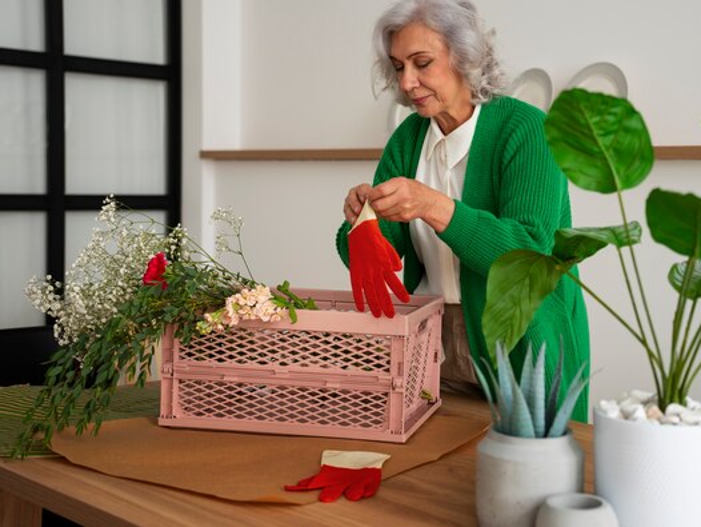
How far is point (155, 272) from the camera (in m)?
1.70
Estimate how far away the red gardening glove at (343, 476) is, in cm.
140.4
